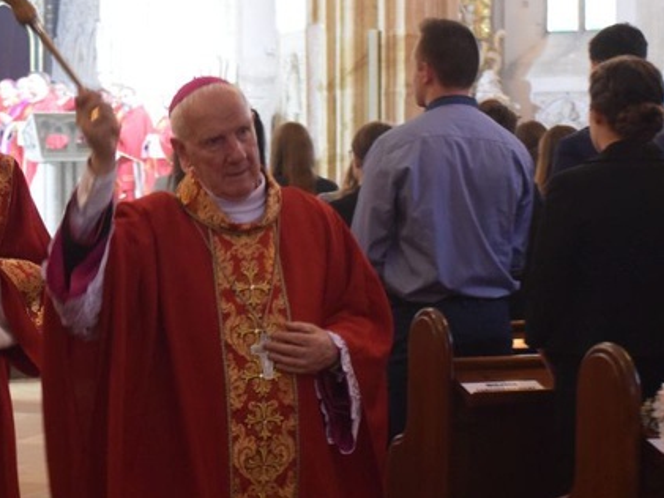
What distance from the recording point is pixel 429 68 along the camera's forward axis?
14.8 ft

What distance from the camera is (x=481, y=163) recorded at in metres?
4.52

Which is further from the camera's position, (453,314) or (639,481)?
(453,314)

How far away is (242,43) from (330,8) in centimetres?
676

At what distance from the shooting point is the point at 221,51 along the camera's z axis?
669 inches

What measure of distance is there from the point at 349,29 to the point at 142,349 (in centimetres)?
722

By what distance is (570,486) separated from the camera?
4.08 m

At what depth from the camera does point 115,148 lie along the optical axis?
2.93 metres

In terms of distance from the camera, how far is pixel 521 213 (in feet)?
15.4

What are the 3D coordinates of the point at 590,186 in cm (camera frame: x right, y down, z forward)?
(64, -15, 391)

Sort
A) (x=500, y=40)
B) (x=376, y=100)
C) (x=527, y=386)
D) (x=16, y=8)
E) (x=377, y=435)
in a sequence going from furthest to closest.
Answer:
1. (x=500, y=40)
2. (x=376, y=100)
3. (x=527, y=386)
4. (x=377, y=435)
5. (x=16, y=8)

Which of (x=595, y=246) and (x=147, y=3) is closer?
(x=595, y=246)

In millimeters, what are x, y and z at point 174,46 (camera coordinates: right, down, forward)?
(-1831, -2355, 18036)

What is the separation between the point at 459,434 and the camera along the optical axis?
160 inches

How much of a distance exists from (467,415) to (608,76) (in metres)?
0.95

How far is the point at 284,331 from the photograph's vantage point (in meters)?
3.29

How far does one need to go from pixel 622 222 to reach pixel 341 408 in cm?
98

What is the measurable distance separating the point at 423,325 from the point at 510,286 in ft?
2.43

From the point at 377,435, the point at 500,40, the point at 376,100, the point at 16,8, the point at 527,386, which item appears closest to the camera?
the point at 16,8

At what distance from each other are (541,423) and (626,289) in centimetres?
48

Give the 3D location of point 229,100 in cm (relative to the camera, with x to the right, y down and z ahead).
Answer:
(-21, -31, 322)

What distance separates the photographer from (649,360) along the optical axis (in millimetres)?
4001

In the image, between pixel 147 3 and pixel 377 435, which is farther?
pixel 147 3
